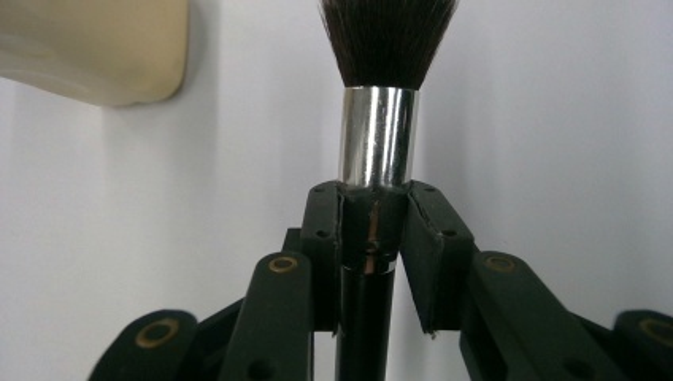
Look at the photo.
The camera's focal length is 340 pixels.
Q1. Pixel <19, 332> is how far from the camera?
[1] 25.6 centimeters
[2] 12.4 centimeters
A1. [1] 25.6 centimeters

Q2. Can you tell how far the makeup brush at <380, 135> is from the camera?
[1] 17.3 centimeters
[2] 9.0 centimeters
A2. [2] 9.0 centimeters

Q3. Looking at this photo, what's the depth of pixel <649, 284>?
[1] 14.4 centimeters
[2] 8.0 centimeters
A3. [1] 14.4 centimeters

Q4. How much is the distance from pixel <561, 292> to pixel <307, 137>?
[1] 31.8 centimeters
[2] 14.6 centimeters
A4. [2] 14.6 centimeters

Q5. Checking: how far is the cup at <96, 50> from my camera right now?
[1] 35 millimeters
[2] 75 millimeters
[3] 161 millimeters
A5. [3] 161 millimeters

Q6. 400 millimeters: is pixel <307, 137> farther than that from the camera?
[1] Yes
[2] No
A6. [2] No

